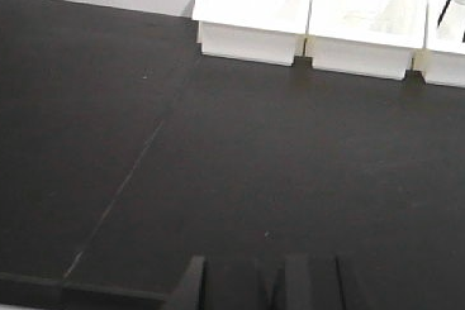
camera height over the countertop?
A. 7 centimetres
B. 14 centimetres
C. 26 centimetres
C
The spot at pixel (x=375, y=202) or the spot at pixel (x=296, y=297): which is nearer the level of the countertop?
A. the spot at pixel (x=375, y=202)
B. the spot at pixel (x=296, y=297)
A
